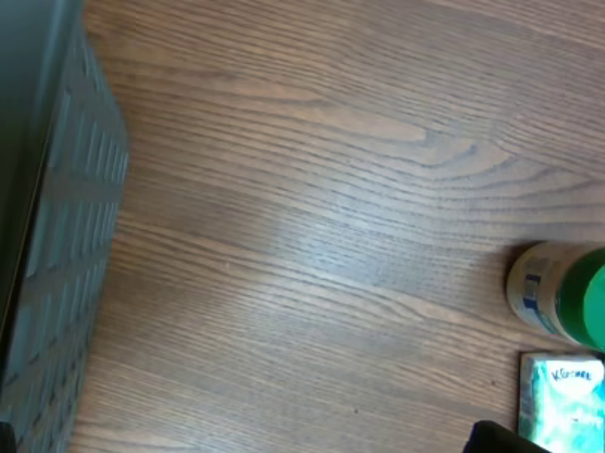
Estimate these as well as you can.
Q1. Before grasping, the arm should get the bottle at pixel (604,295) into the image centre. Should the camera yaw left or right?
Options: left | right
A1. right

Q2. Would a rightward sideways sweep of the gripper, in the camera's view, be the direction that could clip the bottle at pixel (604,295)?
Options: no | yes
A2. yes

